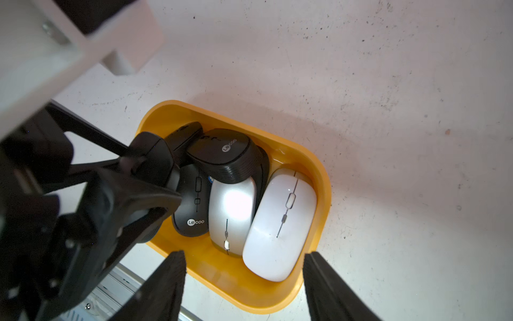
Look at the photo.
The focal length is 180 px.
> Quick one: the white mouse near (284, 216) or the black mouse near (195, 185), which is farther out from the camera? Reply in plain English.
Of the black mouse near (195, 185) and the white mouse near (284, 216), the more distant from the viewpoint is the black mouse.
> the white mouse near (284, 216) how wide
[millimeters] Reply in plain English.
From the image, the width of the white mouse near (284, 216) is estimated at 57 millimeters.
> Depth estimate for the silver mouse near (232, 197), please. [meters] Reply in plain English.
From where the picture was taken, the silver mouse near (232, 197) is about 0.210 meters away.
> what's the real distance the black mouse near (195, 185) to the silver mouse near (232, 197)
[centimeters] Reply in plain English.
The black mouse near (195, 185) and the silver mouse near (232, 197) are 5.3 centimeters apart.
